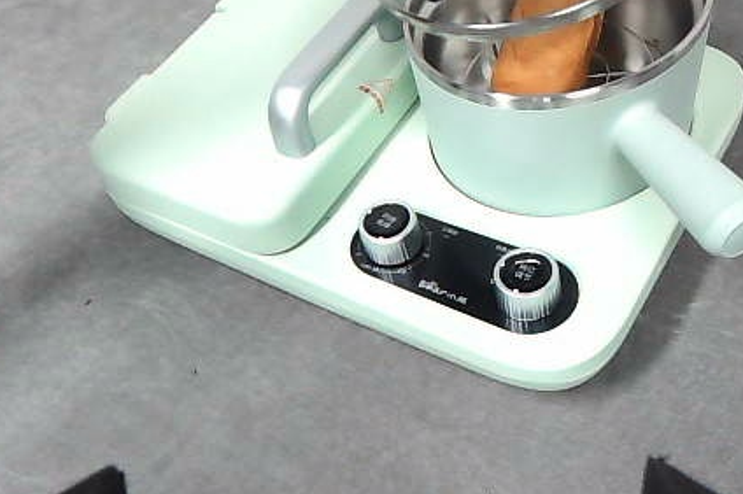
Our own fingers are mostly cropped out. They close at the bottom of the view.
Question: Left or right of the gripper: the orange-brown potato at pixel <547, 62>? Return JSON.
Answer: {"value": "right"}

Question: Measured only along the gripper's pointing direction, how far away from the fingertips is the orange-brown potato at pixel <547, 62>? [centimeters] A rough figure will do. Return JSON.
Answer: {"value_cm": 31}

